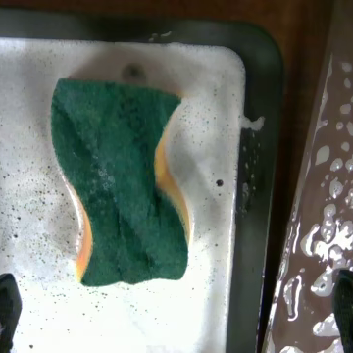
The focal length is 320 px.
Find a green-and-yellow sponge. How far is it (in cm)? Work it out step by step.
Position in the image: (124, 181)
Endpoints: (113, 82), (124, 281)
Apparent span = √((124 − 113)² + (281 − 82)²) = 199 px
True span ≈ 11.3 cm
Depth = focal length × true span ÷ apparent span = 320 × 11.3 ÷ 199 = 18.2 cm
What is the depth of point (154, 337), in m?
0.23
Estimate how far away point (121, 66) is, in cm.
18.6
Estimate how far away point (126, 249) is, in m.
0.18
